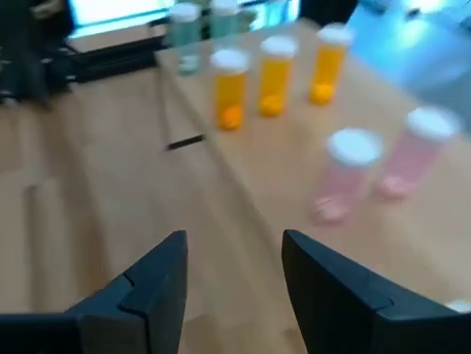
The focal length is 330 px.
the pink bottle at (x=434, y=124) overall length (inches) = 2.6
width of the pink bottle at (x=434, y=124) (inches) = 1.0
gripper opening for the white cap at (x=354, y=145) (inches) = 1.2
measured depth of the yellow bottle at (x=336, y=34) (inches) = 10.5
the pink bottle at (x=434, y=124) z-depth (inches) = 7.6
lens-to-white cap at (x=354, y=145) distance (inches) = 7.2
